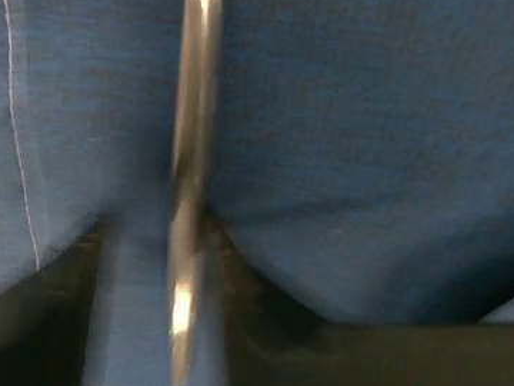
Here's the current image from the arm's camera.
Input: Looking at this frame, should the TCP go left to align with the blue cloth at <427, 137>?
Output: no
